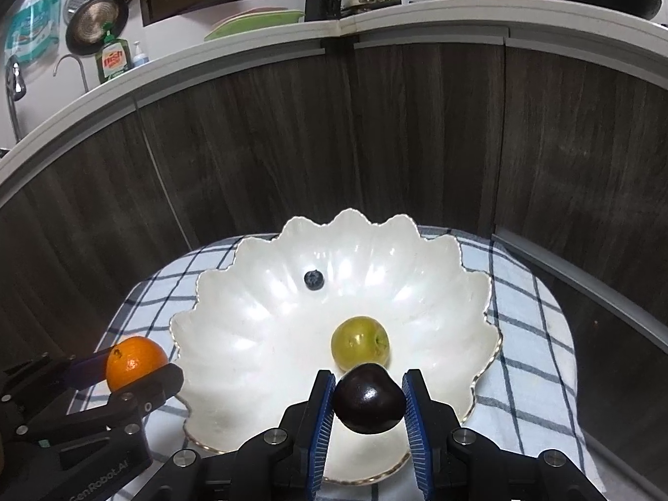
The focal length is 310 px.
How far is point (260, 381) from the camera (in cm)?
26.6
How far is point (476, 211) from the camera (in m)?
0.521
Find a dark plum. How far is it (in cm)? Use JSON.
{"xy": [368, 405], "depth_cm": 10.3}
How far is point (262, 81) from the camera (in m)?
0.466
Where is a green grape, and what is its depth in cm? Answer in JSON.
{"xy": [360, 343], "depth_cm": 23.6}
